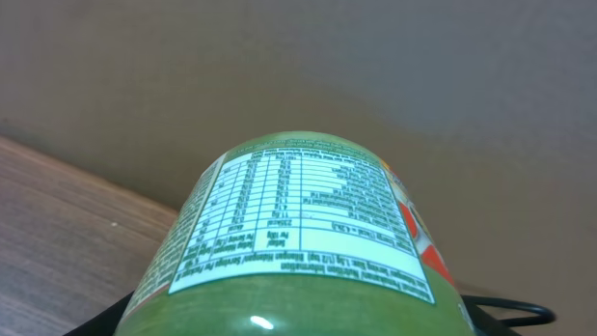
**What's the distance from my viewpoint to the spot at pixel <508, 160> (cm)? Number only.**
16.9

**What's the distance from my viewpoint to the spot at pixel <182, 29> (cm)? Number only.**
18.4

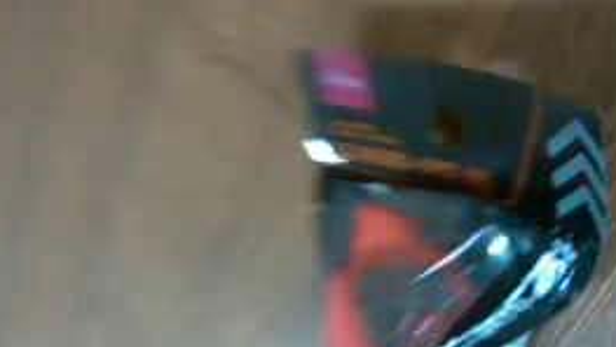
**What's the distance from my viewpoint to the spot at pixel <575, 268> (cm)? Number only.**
14.3

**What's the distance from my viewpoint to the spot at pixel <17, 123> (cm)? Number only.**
29.2

